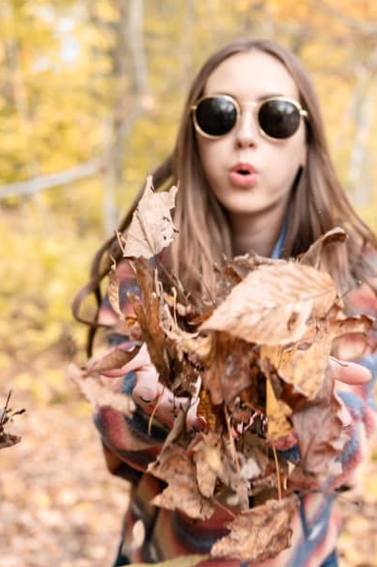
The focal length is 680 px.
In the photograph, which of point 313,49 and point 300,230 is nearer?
point 300,230

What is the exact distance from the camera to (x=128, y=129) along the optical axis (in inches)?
362

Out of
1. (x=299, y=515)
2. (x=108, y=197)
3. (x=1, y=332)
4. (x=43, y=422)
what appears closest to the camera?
(x=299, y=515)

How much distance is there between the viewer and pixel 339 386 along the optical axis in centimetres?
118

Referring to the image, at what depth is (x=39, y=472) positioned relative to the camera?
4.82 m

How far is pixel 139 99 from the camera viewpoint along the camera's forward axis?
8790 millimetres

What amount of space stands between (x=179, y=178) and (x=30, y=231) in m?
11.1

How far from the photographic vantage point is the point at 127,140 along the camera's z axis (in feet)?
36.2

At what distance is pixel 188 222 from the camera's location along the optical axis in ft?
5.25

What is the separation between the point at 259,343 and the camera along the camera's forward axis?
69cm

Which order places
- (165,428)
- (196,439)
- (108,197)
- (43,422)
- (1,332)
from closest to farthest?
(196,439), (165,428), (43,422), (1,332), (108,197)

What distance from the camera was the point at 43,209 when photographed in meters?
11.8

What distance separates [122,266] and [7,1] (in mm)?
9180

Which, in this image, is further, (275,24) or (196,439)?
(275,24)

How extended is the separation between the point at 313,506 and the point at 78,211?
40.3 ft

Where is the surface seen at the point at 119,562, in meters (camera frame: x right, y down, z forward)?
(-0.16, 0.67, 1.71)

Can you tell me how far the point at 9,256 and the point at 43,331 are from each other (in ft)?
6.53

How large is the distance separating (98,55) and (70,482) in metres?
9.85

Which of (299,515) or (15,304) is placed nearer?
(299,515)

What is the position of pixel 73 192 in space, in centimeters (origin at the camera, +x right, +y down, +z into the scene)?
(-215, -170, 1276)

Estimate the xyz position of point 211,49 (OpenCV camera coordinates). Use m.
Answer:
(0.38, -3.92, 11.09)

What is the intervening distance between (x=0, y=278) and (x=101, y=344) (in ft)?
23.2

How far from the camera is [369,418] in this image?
4.67ft
